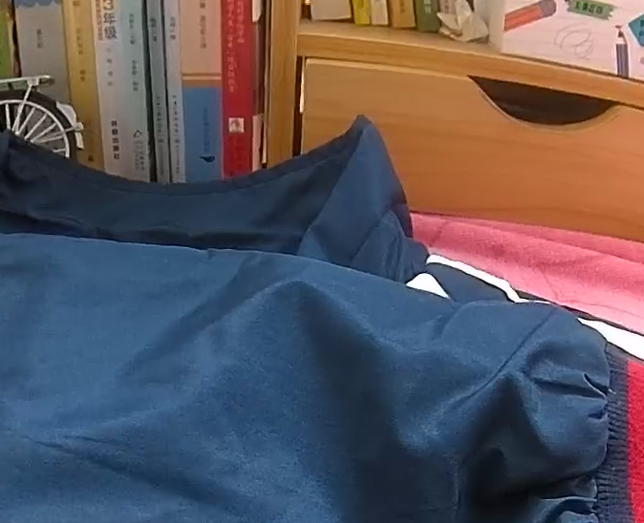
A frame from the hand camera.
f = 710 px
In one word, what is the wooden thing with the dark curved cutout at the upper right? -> Drawer
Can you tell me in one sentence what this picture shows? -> A dark blue garment lies spread out in front of a row of upright books and a wooden desk organizer with a drawer.
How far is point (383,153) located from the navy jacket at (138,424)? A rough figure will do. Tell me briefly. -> The Euclidean distance from point (383,153) to the navy jacket at (138,424) measures 6 in.
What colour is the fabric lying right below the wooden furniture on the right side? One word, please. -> Pink
